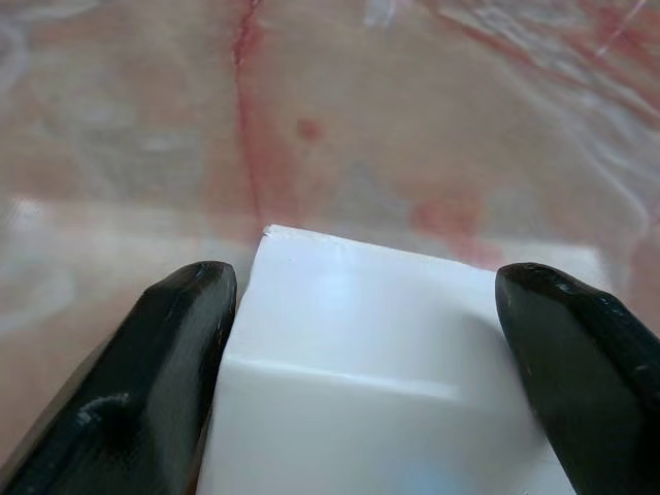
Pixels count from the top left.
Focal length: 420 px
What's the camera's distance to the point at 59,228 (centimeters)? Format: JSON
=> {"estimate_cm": 12.5}
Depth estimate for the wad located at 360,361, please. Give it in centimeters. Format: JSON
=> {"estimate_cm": 8.3}
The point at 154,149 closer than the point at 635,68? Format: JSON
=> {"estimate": true}
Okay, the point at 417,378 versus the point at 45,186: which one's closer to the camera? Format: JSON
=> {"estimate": "point at 417,378"}
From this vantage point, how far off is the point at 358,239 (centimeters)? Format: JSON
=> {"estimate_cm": 14.2}
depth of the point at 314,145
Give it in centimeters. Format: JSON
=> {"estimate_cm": 16.5}
